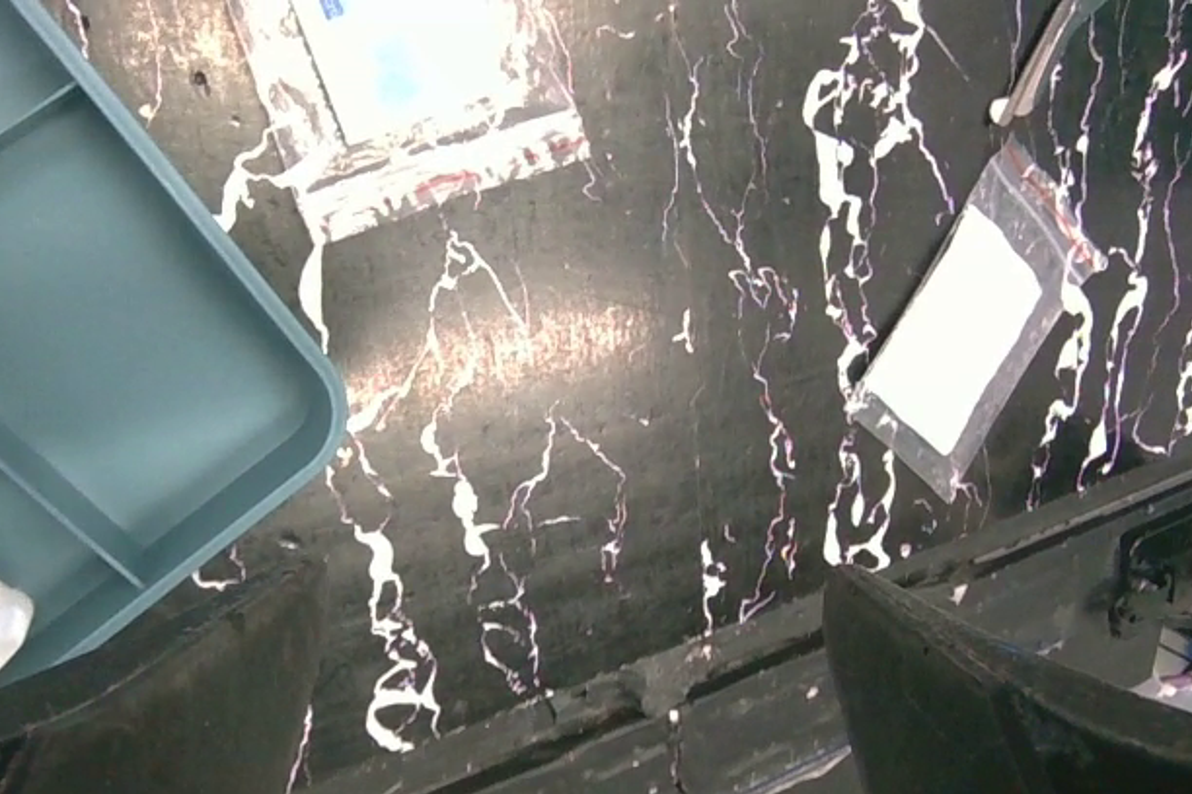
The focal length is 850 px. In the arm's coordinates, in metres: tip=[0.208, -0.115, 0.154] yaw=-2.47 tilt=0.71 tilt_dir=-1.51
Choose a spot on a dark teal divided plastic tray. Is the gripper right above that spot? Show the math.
Dark teal divided plastic tray: at (51, 370)
Where the gripper would land: (380, 408)
Error right in the image ≈ -0.088 m
Error up in the image ≈ 0.019 m
Image right, in the arm's axes = (cos(yaw), sin(yaw)) = (cos(-2.47), sin(-2.47)) = (-0.783, -0.622)
Image up, in the arm's axes = (-sin(yaw), cos(yaw)) = (0.622, -0.783)
Move = error right × image right + error up × image up = -0.088 × (-0.783, -0.622) + 0.019 × (0.622, -0.783) = (0.081, 0.040) m
Goal = tip + move = (0.208, -0.115) + (0.081, 0.040) = (0.289, -0.075) m
Distance to move = √(0.081² + 0.040²) = 0.090 m
Lined up (within 0.02 m)? 0.090 ≥ 0.02, so no
